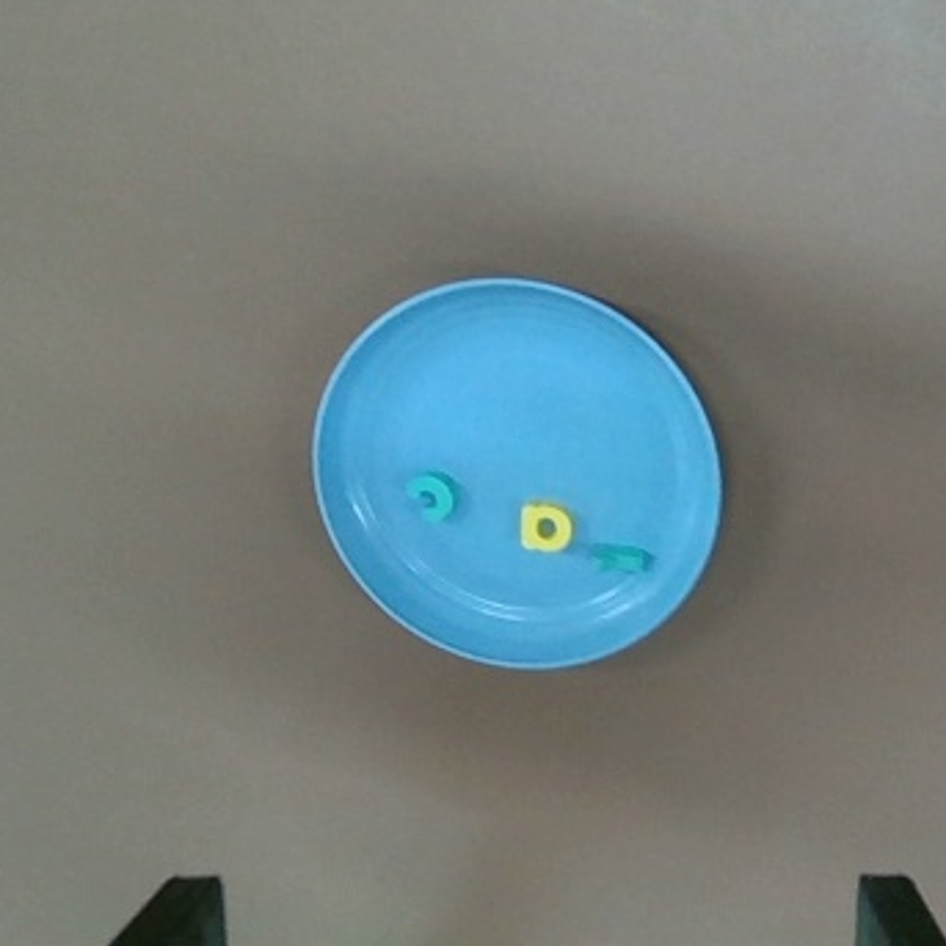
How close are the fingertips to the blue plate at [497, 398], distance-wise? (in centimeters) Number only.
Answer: 37.2
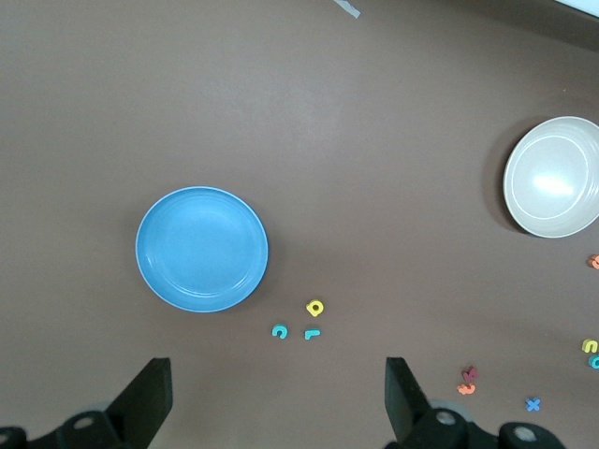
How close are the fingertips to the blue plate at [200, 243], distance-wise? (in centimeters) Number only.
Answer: 43.3
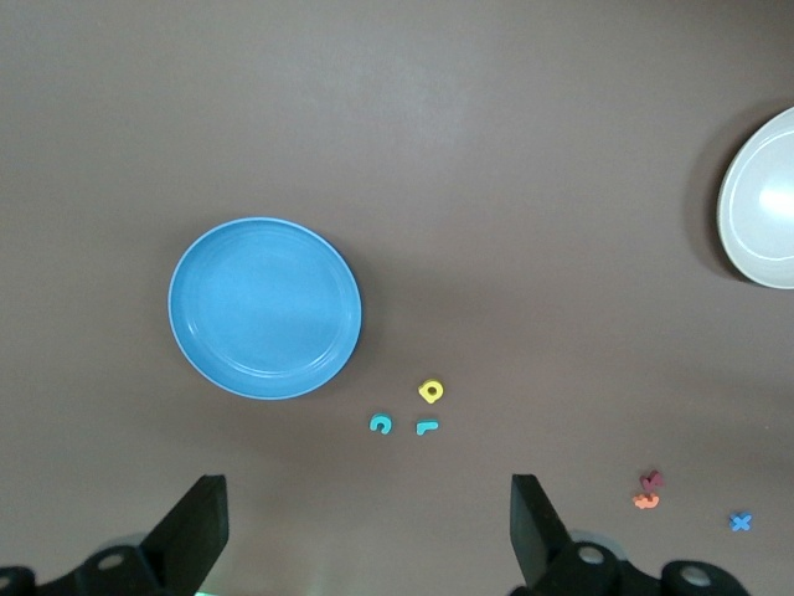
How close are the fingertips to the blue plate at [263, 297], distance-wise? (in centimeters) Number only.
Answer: 38.3
